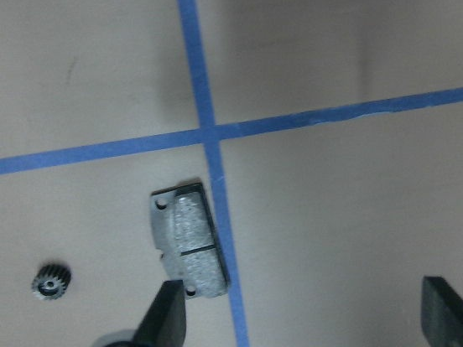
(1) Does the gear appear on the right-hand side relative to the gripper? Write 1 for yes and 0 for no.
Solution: 0
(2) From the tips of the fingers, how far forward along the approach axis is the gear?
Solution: Roughly 96 millimeters ahead of the tips.
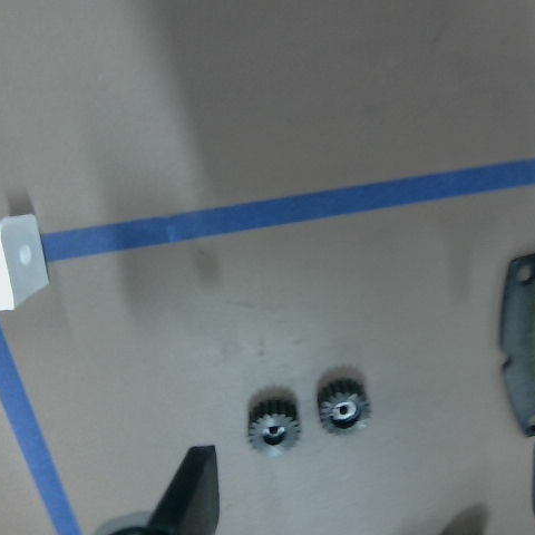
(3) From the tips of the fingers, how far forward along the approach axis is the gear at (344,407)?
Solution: Roughly 57 millimeters ahead of the tips.
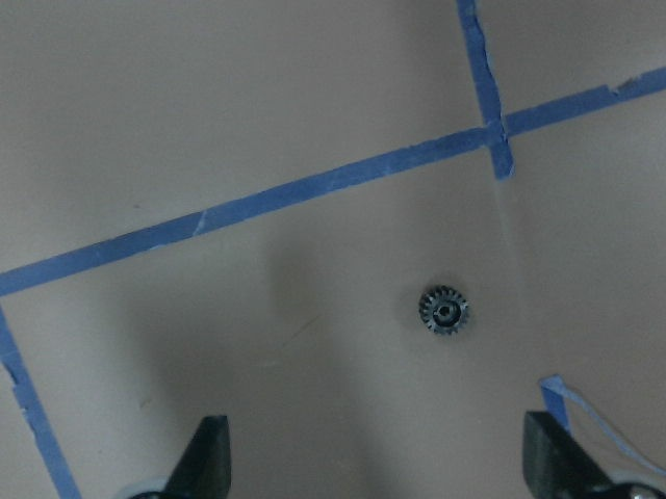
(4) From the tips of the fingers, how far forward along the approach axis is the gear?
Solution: Roughly 69 millimeters ahead of the tips.
